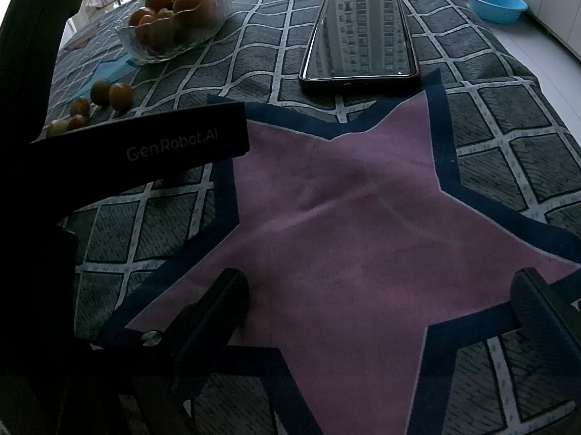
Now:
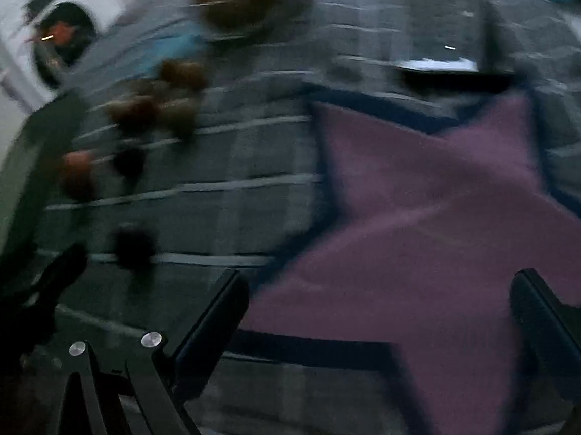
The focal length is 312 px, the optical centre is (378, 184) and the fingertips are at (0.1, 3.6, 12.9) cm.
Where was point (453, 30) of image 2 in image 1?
[367, 42]
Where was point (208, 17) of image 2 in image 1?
[139, 40]
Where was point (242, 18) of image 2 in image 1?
[169, 40]
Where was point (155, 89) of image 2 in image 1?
[90, 109]
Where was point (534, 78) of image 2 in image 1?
[444, 82]
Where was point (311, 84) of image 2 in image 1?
[217, 98]
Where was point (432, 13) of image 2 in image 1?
[351, 28]
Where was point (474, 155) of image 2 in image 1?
[369, 156]
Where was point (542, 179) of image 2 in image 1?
[444, 177]
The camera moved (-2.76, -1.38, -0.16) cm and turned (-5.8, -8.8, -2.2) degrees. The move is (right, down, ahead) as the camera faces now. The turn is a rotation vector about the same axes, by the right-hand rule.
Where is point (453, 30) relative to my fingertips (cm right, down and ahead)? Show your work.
In image 1: (367, 42)
Lens distortion: too large to triangulate
Depth ≈ 19.8 cm
Right of the camera ≈ 5.4 cm
Down from the camera ≈ -11.1 cm
Offset = (right, down, depth) - fingertips = (5.4, -11.1, 19.8) - (0.1, 3.6, 12.9) = (5.3, -14.7, 6.9) cm
If I closed now, would that point be between the fingertips? no
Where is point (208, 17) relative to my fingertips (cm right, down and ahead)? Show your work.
In image 1: (139, 40)
Lens distortion: too large to triangulate
Depth ≈ 21.0 cm
Right of the camera ≈ -14.6 cm
Down from the camera ≈ -14.4 cm
Offset = (right, down, depth) - fingertips = (-14.6, -14.4, 21.0) - (0.1, 3.6, 12.9) = (-14.7, -18.0, 8.1) cm
If I closed now, would that point be between the fingertips? no
